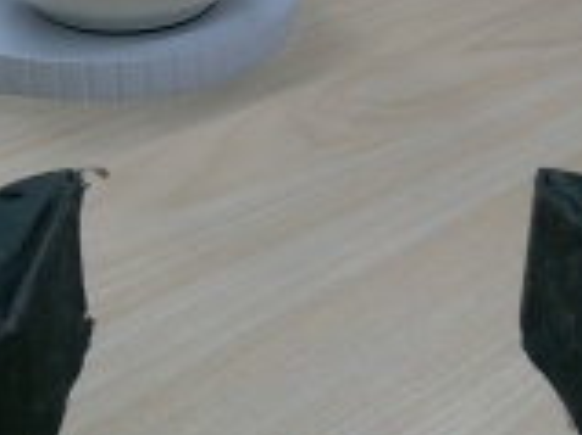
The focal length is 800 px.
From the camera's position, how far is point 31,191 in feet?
0.300

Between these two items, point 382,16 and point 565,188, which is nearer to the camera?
point 565,188

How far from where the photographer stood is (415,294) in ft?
0.702

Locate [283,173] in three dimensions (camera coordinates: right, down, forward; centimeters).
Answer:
(-0.3, -1.4, 25.1)

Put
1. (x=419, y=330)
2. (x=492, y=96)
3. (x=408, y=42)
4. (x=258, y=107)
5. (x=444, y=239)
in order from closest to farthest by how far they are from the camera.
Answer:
1. (x=419, y=330)
2. (x=444, y=239)
3. (x=258, y=107)
4. (x=492, y=96)
5. (x=408, y=42)

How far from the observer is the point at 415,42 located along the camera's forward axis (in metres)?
0.331

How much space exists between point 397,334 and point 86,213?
9.4cm

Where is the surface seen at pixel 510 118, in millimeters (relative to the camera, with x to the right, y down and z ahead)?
(78, -36, 288)

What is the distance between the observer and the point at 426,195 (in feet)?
0.816

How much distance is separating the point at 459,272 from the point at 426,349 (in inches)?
1.23

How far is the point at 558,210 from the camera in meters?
0.095

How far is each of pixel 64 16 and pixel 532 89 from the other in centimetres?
17.7

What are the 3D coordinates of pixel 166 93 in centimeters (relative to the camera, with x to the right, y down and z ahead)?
(-4.5, -4.5, 28.1)

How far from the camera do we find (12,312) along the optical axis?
75 millimetres

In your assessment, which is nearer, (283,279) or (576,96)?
(283,279)

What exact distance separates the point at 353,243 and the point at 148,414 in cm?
8.0

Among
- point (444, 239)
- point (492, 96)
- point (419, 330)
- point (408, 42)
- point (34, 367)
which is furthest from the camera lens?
point (408, 42)

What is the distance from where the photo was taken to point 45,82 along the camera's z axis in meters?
0.270

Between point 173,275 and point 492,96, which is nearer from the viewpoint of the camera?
point 173,275

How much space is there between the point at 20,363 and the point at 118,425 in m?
0.103

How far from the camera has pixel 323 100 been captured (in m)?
0.288

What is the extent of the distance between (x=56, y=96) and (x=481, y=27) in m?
0.185

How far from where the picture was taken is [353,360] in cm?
19.5
